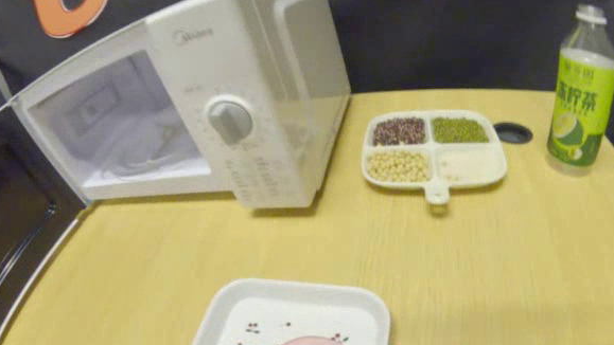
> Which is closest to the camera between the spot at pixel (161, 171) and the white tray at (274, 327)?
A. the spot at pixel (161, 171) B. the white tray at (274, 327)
B.
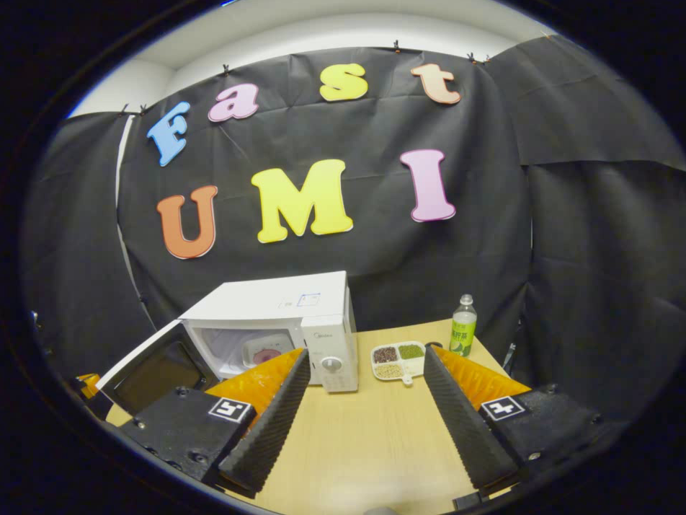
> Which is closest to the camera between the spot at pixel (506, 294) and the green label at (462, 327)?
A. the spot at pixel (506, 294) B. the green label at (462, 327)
B.
